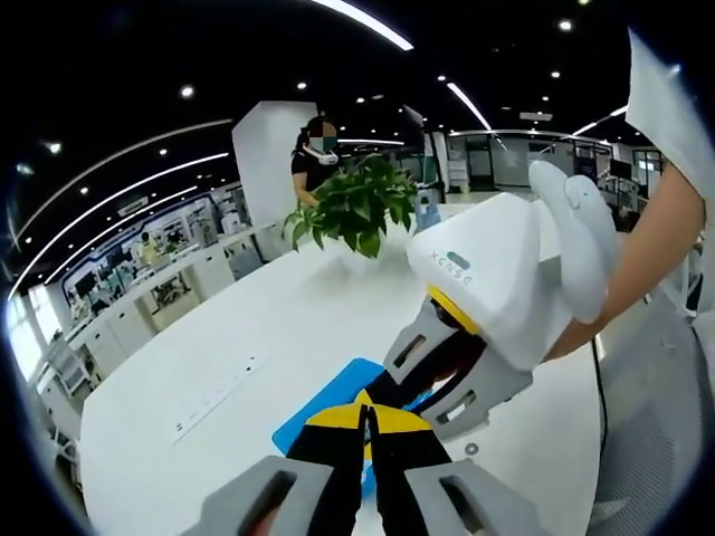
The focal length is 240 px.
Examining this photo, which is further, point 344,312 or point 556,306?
point 344,312

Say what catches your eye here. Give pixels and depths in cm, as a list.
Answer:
- container (334,386): 28.5 cm
- plant (358,207): 53.8 cm

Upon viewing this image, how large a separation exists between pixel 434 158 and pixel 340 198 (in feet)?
5.027

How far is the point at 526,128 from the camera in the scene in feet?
12.246

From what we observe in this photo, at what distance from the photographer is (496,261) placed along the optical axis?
6.5 centimetres

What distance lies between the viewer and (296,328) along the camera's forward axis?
1.664ft

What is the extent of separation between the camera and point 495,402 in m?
0.102

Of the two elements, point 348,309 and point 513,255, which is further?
point 348,309

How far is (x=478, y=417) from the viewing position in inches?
4.16

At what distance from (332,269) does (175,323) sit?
0.640m

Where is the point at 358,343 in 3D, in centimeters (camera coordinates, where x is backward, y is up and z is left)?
(-42.8, -10.2, 2.1)

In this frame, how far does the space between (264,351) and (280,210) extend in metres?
2.639

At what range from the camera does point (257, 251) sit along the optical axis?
3358 mm

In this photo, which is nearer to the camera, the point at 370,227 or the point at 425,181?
the point at 370,227

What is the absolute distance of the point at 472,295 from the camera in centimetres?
6.6

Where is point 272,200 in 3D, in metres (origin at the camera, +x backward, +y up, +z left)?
(-2.683, 1.120, 1.247)

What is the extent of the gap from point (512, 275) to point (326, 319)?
48.3cm

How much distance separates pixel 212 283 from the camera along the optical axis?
6.822 ft
